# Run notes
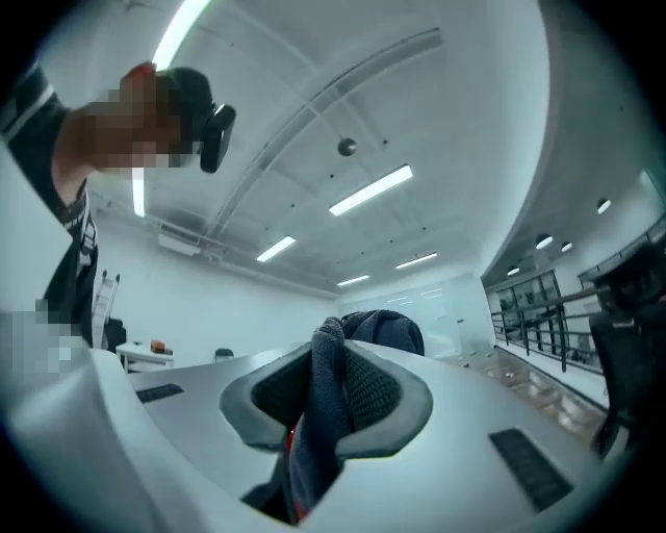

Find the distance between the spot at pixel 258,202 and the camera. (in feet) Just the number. 9.7
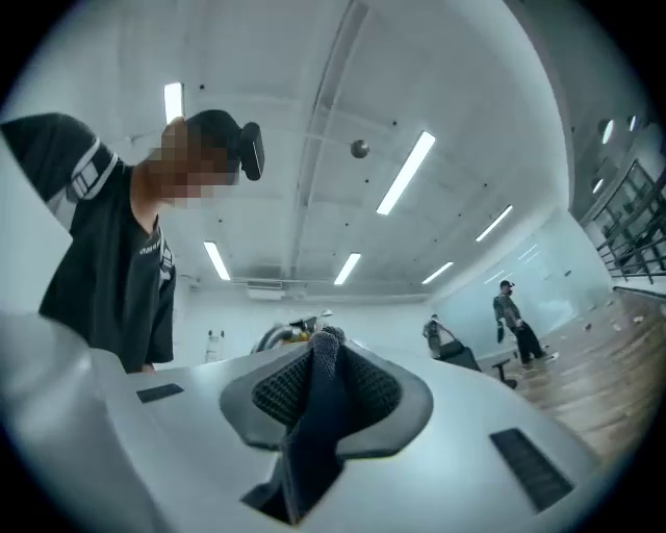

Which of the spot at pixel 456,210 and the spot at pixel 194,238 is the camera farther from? spot at pixel 456,210
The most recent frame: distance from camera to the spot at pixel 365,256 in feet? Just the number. 14.9
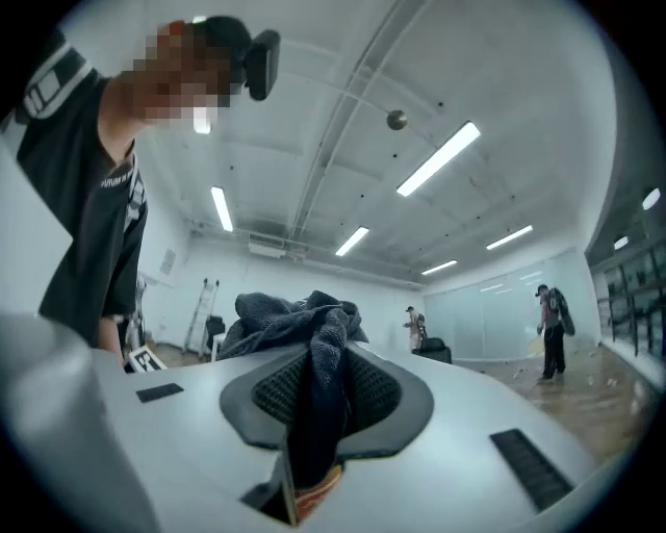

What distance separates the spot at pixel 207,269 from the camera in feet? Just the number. 12.3
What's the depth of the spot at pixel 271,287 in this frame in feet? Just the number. 13.8
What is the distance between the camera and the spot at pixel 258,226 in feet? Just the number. 13.0
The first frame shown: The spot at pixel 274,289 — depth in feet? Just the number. 15.9
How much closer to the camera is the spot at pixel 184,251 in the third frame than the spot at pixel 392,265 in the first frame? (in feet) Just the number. 7.1
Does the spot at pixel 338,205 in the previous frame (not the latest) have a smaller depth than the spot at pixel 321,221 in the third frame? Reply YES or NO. YES
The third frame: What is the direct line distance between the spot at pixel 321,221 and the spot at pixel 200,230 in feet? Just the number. 11.6
